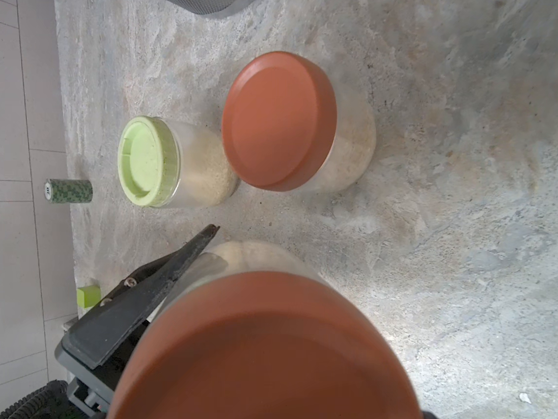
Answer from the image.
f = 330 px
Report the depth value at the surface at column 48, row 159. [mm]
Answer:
~679 mm
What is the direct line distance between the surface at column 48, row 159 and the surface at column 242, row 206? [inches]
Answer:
~21.3 in
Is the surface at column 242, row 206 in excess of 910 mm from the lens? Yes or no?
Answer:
No
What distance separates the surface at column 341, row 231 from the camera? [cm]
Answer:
~31.9 cm
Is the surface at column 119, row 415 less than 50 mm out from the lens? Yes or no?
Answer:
No
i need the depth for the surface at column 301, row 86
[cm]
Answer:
~20.9 cm
